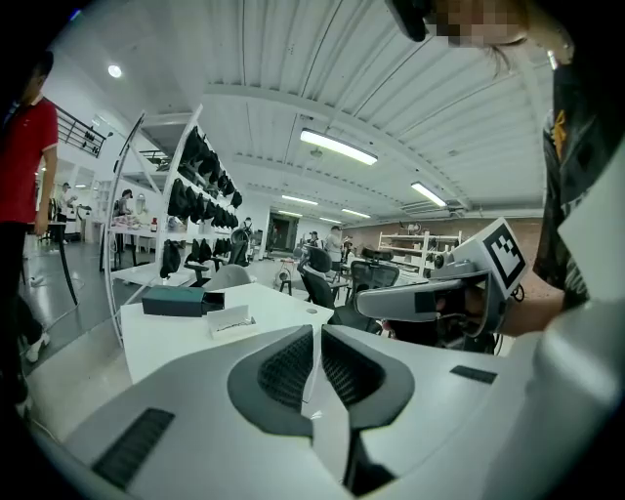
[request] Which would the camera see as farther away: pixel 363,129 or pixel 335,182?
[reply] pixel 335,182
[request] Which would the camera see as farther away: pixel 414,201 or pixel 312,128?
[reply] pixel 414,201
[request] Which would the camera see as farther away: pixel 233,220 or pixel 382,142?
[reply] pixel 233,220
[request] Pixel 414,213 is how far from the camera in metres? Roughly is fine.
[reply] 4.0
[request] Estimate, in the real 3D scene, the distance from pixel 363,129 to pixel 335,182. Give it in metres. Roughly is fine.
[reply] 2.0
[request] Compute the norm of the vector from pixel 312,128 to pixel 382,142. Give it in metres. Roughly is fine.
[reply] 1.1
